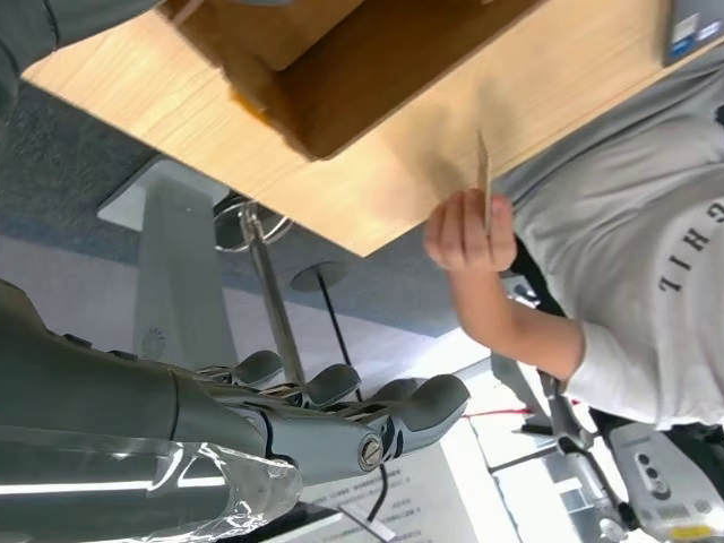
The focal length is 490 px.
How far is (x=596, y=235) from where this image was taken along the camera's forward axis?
0.742 meters

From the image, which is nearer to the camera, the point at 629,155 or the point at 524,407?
the point at 629,155

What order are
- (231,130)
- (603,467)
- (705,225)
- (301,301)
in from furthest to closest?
(301,301), (603,467), (705,225), (231,130)

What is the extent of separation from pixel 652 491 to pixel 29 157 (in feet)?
7.075

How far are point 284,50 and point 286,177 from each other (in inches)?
8.45

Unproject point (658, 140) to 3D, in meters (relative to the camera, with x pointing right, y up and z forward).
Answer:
(0.406, 0.180, 0.705)

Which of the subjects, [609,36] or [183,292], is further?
[183,292]

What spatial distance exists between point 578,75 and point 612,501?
1815 mm

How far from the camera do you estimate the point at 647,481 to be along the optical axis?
163.7 centimetres

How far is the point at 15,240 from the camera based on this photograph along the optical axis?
156.3cm

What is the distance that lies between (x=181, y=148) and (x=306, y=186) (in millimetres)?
133

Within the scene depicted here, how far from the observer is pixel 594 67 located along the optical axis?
0.481 meters

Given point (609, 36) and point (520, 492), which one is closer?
point (609, 36)

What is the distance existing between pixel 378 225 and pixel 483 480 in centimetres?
584.7

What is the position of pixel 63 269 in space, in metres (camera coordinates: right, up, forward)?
(-1.154, 0.007, 1.788)

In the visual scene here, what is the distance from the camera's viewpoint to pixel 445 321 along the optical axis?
161.27 inches

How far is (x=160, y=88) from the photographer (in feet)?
1.050

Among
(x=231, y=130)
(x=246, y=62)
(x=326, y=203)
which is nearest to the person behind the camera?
(x=246, y=62)

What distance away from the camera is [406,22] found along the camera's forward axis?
0.711ft

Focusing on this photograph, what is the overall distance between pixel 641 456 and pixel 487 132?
5.179 ft

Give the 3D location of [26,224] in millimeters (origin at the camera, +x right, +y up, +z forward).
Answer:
(-1114, 157, 1522)

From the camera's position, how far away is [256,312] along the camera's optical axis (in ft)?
8.859

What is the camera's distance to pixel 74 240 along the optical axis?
1.666 meters
